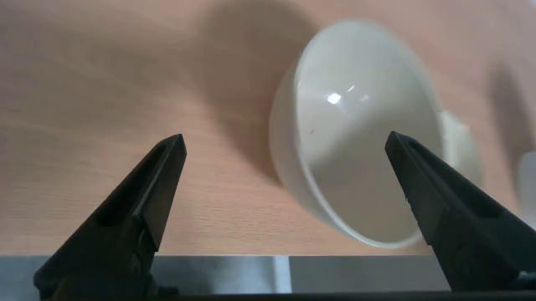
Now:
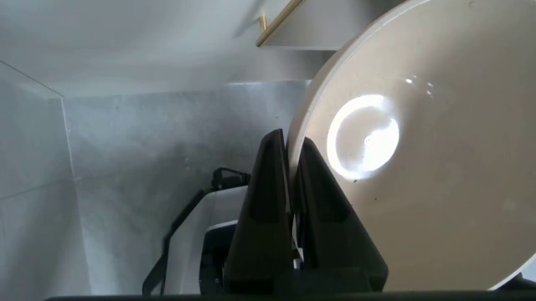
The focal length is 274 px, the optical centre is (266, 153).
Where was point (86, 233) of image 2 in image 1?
out of view
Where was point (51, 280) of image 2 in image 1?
out of view
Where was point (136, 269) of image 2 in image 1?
out of view
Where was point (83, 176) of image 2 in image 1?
out of view
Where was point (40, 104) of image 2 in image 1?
out of view
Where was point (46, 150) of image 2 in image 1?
out of view
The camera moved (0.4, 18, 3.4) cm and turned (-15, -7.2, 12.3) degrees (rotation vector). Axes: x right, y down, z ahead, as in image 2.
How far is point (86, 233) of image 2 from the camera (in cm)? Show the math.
In image 1: out of view, so can't triangulate
Depth by eye ≈ 79.3 cm
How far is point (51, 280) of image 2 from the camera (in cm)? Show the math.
In image 1: out of view, so can't triangulate
Depth by eye ≈ 60.2 cm
